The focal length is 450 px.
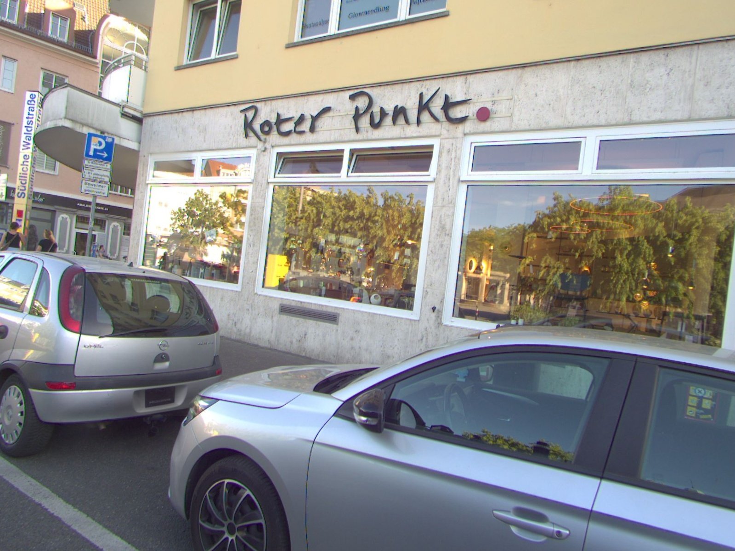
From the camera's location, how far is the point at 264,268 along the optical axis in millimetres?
8232

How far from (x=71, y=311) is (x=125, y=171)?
11279 mm

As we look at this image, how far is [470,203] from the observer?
22.1ft

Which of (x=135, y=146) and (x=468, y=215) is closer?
(x=468, y=215)

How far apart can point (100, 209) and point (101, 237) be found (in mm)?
1532

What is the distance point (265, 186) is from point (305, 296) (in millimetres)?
2129

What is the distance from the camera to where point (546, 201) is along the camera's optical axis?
9525 mm

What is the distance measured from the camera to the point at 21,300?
11.6 ft

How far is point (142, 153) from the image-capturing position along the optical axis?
33.5 ft

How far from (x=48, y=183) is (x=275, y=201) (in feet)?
70.3

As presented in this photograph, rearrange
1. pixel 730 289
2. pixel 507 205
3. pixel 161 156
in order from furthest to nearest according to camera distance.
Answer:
pixel 507 205 > pixel 161 156 > pixel 730 289

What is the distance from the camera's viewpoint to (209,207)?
1157 cm

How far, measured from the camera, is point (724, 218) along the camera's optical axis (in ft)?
23.1

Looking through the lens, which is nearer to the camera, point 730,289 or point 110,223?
point 730,289

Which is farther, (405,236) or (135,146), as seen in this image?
(405,236)

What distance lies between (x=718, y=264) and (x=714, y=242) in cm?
96

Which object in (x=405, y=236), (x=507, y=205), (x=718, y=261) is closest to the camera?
(x=718, y=261)

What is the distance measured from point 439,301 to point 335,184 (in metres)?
2.62

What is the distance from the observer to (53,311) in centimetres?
315

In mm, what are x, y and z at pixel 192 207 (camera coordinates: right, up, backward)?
(-4314, 1604, -11183)

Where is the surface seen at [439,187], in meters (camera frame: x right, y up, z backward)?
(1.03, 1.22, -6.59)

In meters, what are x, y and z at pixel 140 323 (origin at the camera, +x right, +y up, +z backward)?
(-1.86, -0.38, -3.69)

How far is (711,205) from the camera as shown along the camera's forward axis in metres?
8.47
